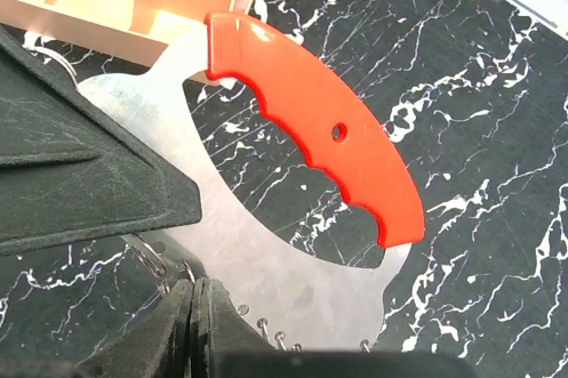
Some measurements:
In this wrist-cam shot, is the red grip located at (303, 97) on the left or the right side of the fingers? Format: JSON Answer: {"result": "right"}
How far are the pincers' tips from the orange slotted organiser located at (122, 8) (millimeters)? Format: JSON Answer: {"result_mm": 348}
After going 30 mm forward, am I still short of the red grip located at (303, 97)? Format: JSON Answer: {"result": true}
